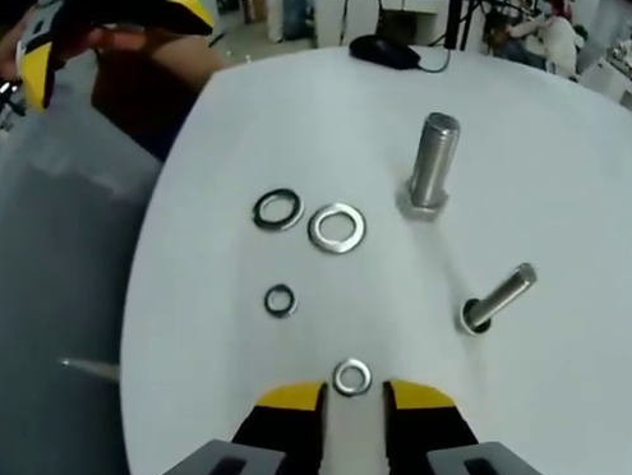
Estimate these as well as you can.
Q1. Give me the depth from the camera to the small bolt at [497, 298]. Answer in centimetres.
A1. I'd estimate 9.2 centimetres.

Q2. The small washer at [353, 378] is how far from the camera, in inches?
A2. The camera is 4.7 inches from the small washer at [353, 378].

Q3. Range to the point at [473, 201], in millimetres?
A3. 169 millimetres or so.

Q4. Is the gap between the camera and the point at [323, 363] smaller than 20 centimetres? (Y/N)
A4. Y.

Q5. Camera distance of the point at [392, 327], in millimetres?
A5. Somewhere near 131 millimetres.

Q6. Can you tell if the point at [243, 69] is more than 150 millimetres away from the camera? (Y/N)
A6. Y.

